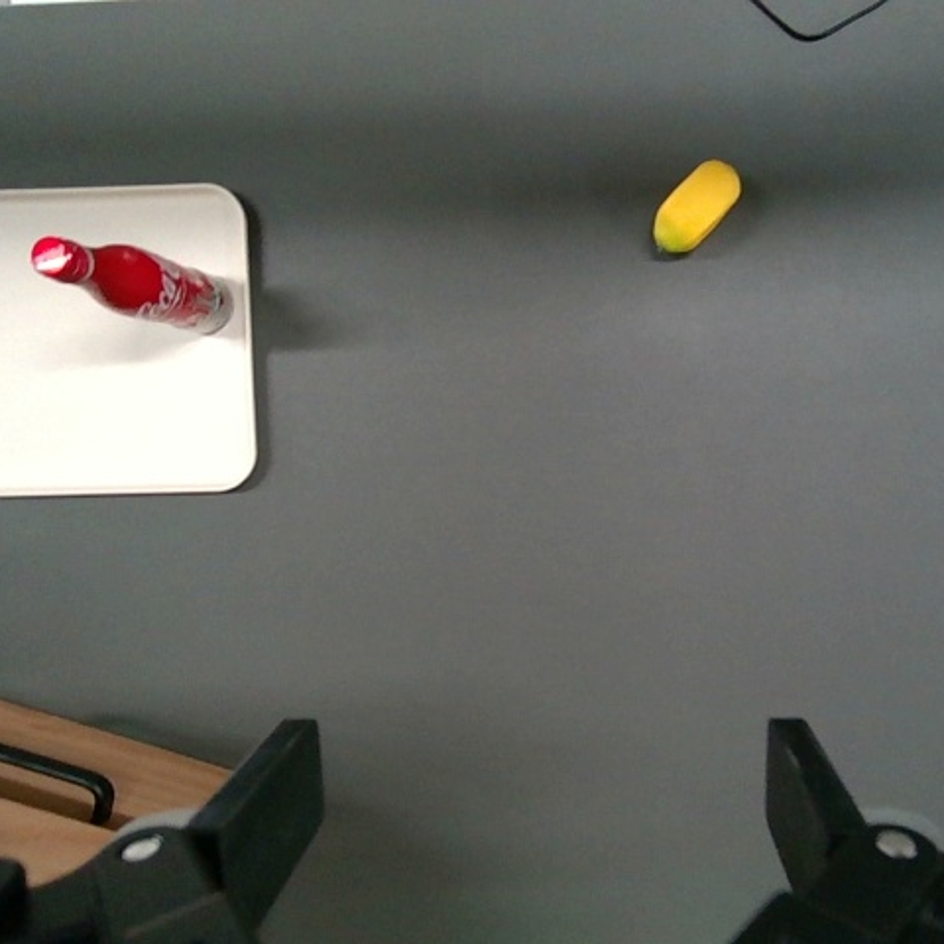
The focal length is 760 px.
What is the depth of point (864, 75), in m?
0.648
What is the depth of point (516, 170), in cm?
65.6
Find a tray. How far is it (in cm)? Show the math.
Pixel: (73, 398)
Edges: (94, 189), (101, 492)
Size in pixels = sqrt((101 - 94)**2 + (492 - 189)**2) = 303 px
True size ~ 26.8 cm
Distance = focal length * true size / size in pixels = 760 * 26.8 / 303 = 67.2 cm
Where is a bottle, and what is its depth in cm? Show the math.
Pixel: (144, 286)
Edges: (120, 313), (141, 250)
Size in pixels = sqrt((141 - 120)**2 + (313 - 250)**2) = 66 px
True size ~ 4.8 cm
Distance = focal length * true size / size in pixels = 760 * 4.8 / 66 = 55.3 cm
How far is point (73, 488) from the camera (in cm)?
67.5
